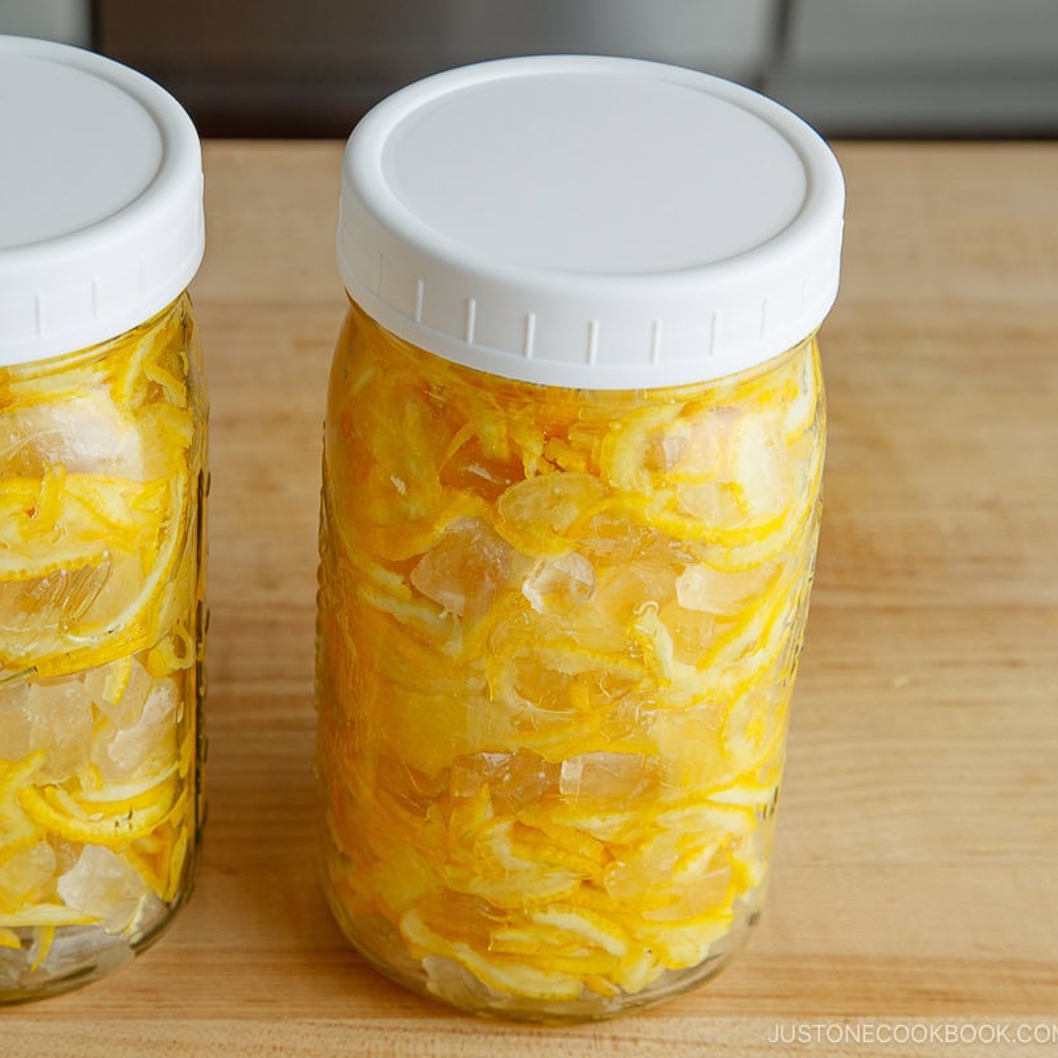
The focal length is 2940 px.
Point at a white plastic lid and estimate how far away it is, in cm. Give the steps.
Location: (590, 222)
Edges: (343, 204), (839, 237)
Size in the image = sqrt((839 - 343)**2 + (237 - 204)**2) = 497 px
Actual size ~ 9.1 cm
Distance from the camera = focal length * actual size / size in the image = 2940 * 9.1 / 497 = 53.8 cm
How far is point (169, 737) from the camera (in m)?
0.606
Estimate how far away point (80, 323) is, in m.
0.535
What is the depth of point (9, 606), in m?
0.562
